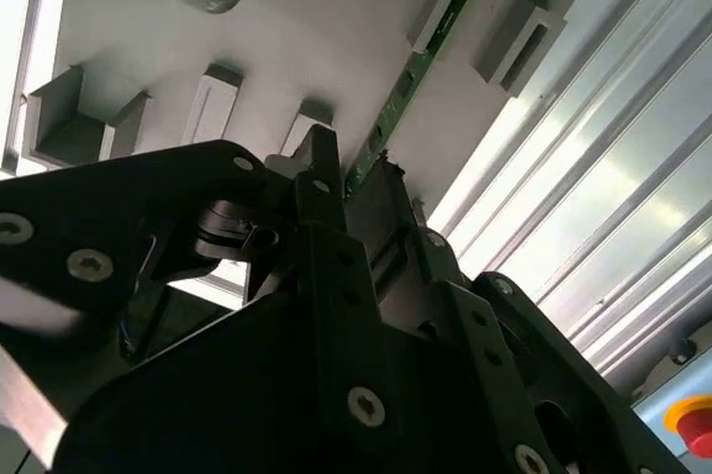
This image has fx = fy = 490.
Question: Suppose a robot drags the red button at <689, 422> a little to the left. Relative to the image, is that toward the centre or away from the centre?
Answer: toward the centre

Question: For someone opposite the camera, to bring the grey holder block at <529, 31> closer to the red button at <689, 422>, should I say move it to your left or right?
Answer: left

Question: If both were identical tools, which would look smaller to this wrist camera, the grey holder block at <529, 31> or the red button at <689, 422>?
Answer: the red button

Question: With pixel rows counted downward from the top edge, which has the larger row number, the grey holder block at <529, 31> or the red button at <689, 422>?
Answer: the red button

